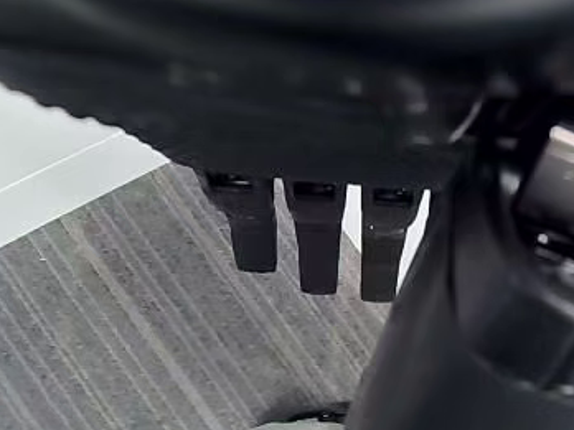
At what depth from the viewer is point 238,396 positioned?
0.61m

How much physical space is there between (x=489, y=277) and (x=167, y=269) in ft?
2.09

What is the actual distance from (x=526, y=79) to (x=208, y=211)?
651mm

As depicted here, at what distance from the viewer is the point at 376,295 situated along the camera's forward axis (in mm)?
143

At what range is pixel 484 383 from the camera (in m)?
0.05

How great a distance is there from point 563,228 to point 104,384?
64.4cm

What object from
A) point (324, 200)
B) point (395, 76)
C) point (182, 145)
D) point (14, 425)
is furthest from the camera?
point (14, 425)

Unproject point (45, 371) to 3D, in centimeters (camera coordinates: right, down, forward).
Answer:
(-27.0, 18.2, 62.3)

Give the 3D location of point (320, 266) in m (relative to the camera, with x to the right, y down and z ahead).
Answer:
(0.011, 0.016, 0.165)

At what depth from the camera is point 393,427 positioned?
65mm

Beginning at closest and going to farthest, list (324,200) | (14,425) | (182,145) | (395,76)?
(395,76), (182,145), (324,200), (14,425)

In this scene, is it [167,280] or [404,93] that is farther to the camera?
[167,280]

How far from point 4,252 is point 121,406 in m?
0.23

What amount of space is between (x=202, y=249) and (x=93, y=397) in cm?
21.2

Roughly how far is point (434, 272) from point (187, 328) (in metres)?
0.61

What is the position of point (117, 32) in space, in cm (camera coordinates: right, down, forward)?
(-1.5, -1.7, 5.7)

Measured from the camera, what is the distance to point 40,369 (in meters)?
0.62

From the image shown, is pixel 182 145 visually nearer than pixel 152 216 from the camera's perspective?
Yes

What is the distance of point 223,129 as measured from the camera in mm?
69

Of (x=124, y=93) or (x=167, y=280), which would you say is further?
(x=167, y=280)

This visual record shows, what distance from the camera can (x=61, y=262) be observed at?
2.189 ft

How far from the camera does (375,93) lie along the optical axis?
2.22 inches

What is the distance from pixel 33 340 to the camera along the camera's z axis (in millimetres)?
636
